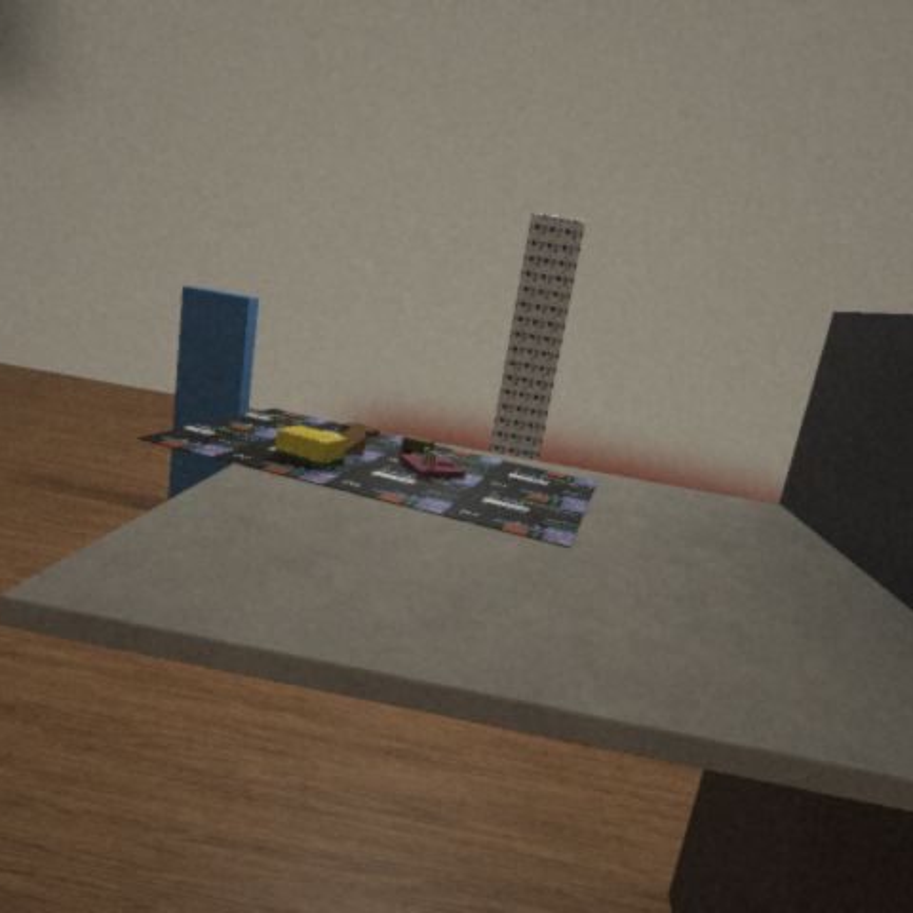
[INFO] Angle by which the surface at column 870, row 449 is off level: 90°
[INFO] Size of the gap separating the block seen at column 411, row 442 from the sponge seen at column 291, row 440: 16.5 cm
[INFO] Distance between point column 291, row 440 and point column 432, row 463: 22.8 cm
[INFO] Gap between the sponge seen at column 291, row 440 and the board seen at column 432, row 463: 10.5 cm
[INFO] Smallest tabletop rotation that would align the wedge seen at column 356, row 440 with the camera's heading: 15°
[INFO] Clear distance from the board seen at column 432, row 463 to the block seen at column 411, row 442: 3.9 cm
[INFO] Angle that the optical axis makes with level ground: 13°
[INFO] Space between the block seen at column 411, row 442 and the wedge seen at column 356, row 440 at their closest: 7.4 cm
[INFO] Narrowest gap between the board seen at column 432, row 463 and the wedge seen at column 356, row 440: 6.1 cm
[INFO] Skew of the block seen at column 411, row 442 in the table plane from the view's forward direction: 74°
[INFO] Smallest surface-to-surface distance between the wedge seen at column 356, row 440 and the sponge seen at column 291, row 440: 4.1 cm
